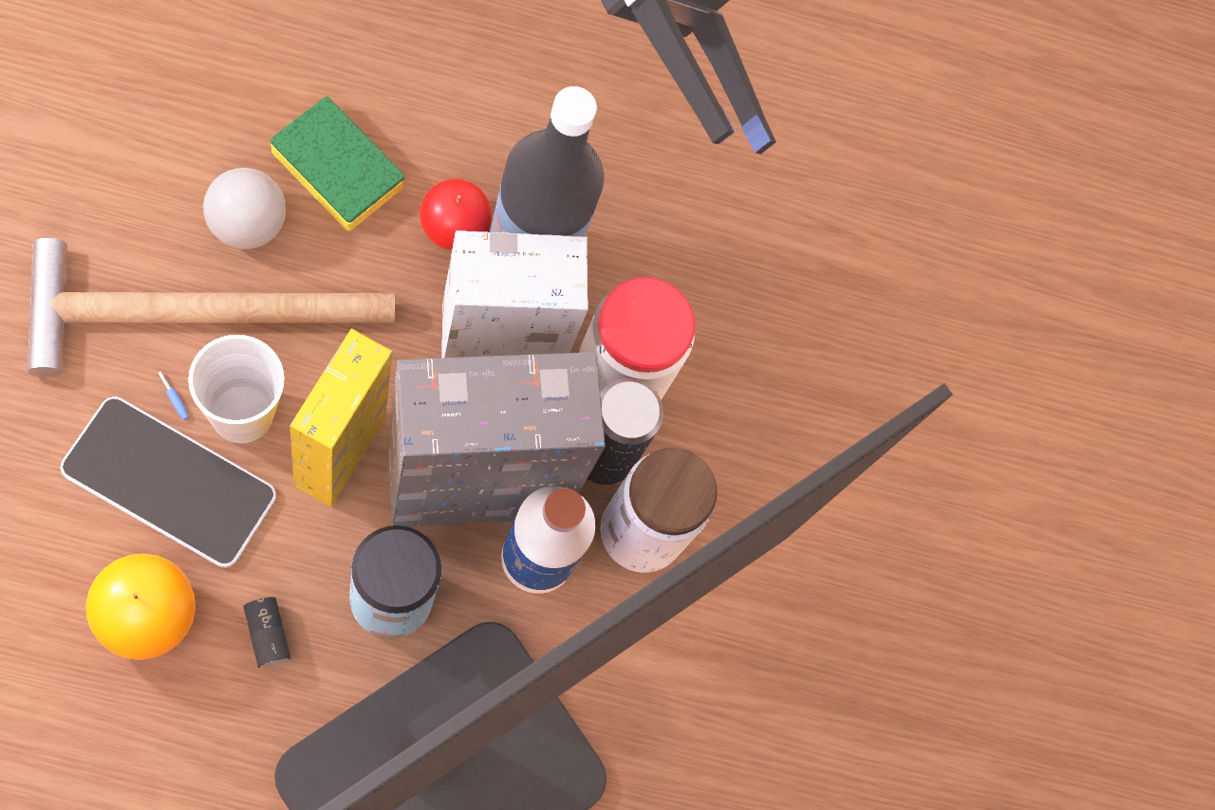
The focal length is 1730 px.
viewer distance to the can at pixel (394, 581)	1.3 m
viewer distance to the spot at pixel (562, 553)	1.3 m
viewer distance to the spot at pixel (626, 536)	1.3 m
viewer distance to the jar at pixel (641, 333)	1.3 m
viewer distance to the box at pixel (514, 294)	1.3 m
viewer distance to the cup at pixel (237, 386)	1.4 m
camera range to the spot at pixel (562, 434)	1.2 m
